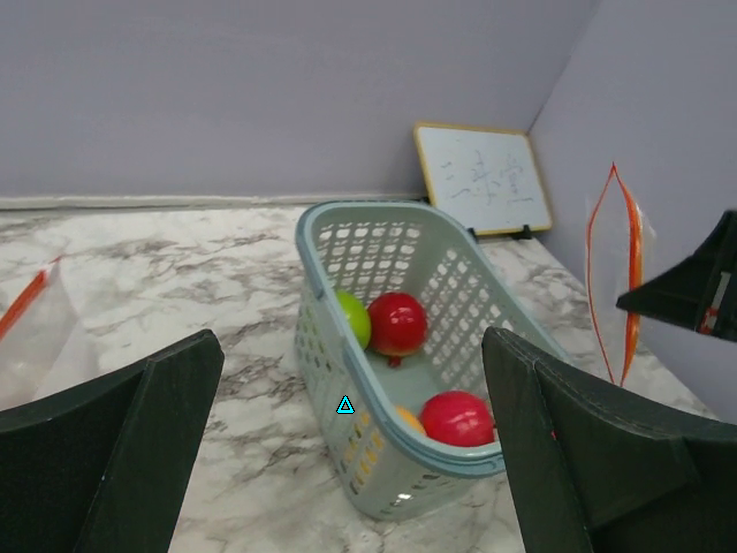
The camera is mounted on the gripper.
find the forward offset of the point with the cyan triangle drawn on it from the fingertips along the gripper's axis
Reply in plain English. The point with the cyan triangle drawn on it lies ahead of the gripper tips, along the gripper axis, by 8.3 cm.
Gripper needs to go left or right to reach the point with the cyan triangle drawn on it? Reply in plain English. To center on the point with the cyan triangle drawn on it, the arm must translate left.
